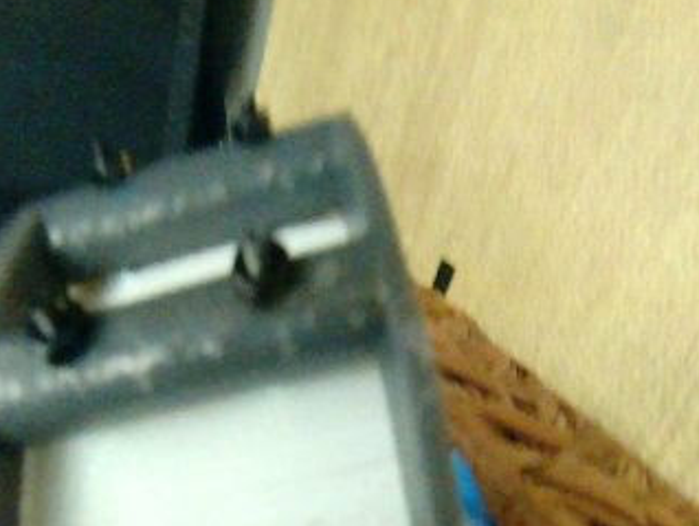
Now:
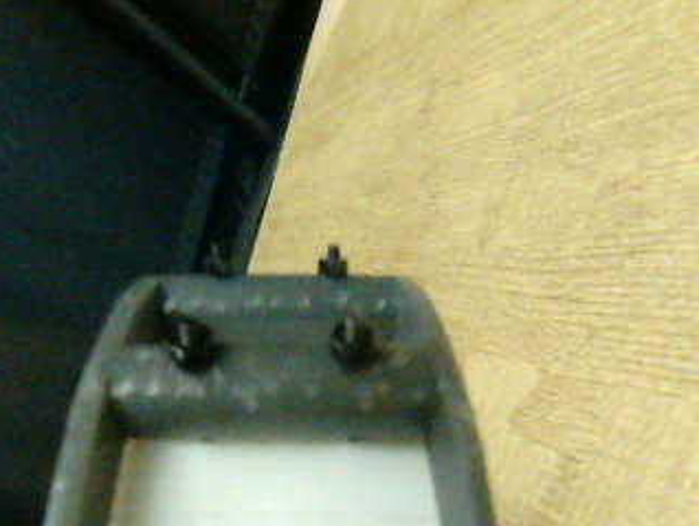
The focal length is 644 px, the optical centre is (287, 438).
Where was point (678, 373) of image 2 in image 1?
out of view
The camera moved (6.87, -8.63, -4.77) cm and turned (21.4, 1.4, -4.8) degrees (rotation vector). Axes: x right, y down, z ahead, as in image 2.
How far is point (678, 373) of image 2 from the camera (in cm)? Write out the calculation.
In image 1: out of view, so can't triangulate
Depth by eye ≈ 15.3 cm
